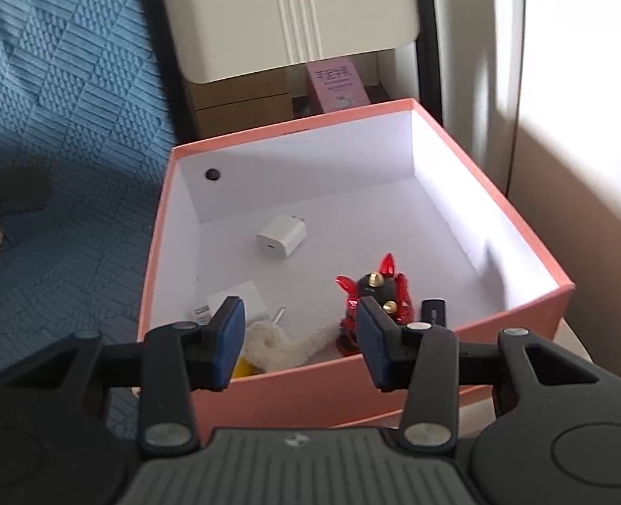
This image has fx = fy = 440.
(1) is pixel 165,346 closer than 4 centimeters to the camera
(Y/N)
Solution: N
(2) Not the pixel distance, the real one: how far is pixel 358,17 from pixel 476,419? Answer in a sentence.
Solution: The real-world distance between pixel 358,17 and pixel 476,419 is approximately 45.2 centimeters.
(3) Can you tell if pixel 476,419 is more than 20 centimeters away from the camera? (Y/N)
Solution: Y
(4) What's the camera's distance to pixel 358,17? Answer in a sentence.
Solution: Measured from the camera, pixel 358,17 is 47.5 centimeters away.
(5) Pixel 233,248 and pixel 173,201: which of them is farther from the lens? Answer in a sentence.
Solution: From the camera's viewpoint, the farther of pixel 233,248 and pixel 173,201 is pixel 233,248.
(6) Say the depth of pixel 98,107. Answer in a sentence.
Solution: Pixel 98,107 sits 50.7 centimeters from the camera.
(7) What is the depth value of pixel 176,22? Answer in a sentence.
Solution: The camera depth at pixel 176,22 is 44.8 centimeters.
